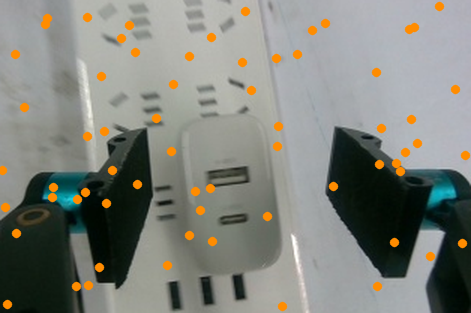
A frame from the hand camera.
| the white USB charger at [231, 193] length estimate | 66 mm. |
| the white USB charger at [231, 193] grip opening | 38 mm. |
